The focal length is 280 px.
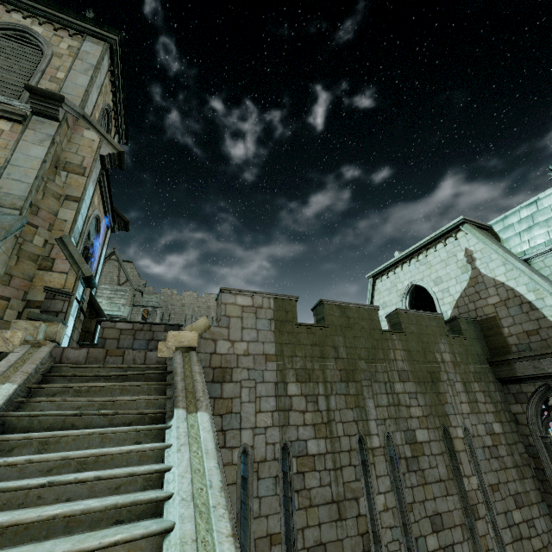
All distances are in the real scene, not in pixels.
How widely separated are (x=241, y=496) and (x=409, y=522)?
4500 millimetres

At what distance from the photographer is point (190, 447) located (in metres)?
3.82

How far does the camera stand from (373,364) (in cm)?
849

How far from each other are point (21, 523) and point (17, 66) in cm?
1341

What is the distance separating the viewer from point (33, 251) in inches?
279

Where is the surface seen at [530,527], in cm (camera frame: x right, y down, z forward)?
(768, 758, 832)

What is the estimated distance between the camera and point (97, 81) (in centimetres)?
1077

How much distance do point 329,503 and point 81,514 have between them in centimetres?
552

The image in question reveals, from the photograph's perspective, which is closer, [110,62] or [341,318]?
[341,318]

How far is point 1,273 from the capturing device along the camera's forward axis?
249 inches

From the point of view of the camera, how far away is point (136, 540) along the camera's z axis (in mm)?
2725

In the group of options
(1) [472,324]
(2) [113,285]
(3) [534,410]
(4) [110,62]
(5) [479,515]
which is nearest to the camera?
(5) [479,515]

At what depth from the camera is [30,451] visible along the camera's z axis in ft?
11.6

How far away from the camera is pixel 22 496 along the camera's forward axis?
9.74 ft

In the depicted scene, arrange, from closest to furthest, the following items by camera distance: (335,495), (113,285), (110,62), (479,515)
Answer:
(335,495) → (479,515) → (110,62) → (113,285)

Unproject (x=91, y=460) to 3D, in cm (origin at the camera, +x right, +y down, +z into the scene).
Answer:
(-235, 235, 352)

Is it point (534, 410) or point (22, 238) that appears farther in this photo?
point (534, 410)

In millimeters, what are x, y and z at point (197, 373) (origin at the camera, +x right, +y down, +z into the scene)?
(-1611, 1980, 5633)

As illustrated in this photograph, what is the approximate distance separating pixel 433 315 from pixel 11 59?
17682 mm

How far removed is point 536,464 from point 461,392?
11.0 feet

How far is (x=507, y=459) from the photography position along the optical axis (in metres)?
9.08

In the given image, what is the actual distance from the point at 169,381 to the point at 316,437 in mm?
3951

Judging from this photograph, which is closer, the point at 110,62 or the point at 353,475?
the point at 353,475
